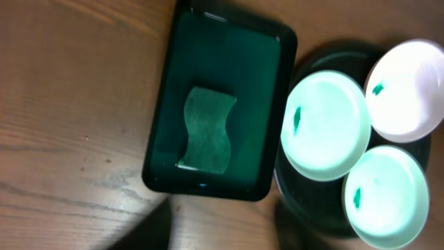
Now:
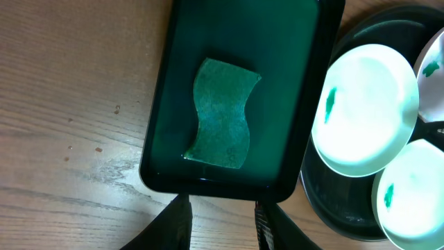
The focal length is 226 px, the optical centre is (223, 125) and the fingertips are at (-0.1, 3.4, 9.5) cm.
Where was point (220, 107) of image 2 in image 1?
[205, 124]
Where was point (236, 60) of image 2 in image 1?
[217, 87]
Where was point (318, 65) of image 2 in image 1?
[282, 89]
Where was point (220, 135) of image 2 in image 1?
[206, 146]
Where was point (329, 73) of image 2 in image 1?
[292, 94]
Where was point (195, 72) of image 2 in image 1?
[185, 97]
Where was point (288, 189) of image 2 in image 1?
[265, 190]
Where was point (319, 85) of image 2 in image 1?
[283, 104]
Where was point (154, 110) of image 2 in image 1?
[153, 128]
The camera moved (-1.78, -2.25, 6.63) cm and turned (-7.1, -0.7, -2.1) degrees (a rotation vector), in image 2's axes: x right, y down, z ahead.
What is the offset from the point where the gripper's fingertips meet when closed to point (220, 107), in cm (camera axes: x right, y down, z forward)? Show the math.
Match in image 1: (205, 124)
Lens distortion: small, but the point shifts too little to triangulate reliably
Estimated depth: about 25.2 cm
Right of the camera = (x - centre x) * depth / focal length = (220 - 223) * 25.2 / 226 = -0.3 cm
Down from the camera = (y - centre y) * depth / focal length = (107 - 125) * 25.2 / 226 = -2.0 cm
From the fingertips = (right, down, depth) - fingertips = (-0.3, -2.0, 25.2) - (-0.1, 3.4, 9.5) = (-0.2, -5.4, 15.7) cm
Between the fingers? no
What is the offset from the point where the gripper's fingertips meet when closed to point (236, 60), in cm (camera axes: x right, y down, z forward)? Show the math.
Match in image 1: (217, 87)
Lens distortion: small
Corrected for the turn = (217, 87) rotated by (7.1, 0.7, 2.1) degrees = (222, 57)
Shift in x = 222 - 236 = -14 px
Pixels from centre = 222 - 223 = -1 px
Depth = (focal length * move right - pixels from centre * move ahead) / shift = (226 * (-1.78) - (-1) * 6.63) / (-14) = (-402.28 - (-6.63)) / (-14) = -395.65 / (-14) = 28.3 cm
Right of the camera = (x - centre x) * depth / focal length = (236 - 223) * 28.3 / 226 = 1.6 cm
Down from the camera = (y - centre y) * depth / focal length = (60 - 125) * 28.3 / 226 = -8.1 cm
From the fingertips = (right, down, depth) - fingertips = (1.6, -8.1, 28.3) - (-0.1, 3.4, 9.5) = (1.7, -11.5, 18.8) cm
Between the fingers? no
